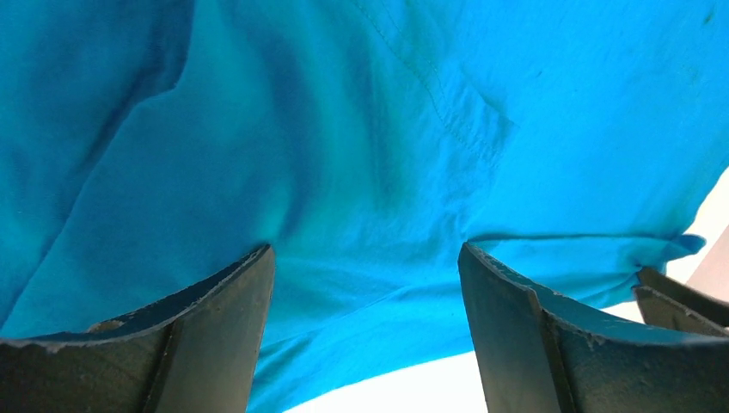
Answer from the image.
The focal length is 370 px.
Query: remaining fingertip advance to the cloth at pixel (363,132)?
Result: around 4.0 cm
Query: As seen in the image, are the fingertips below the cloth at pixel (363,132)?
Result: yes
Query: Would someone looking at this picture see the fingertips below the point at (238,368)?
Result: no
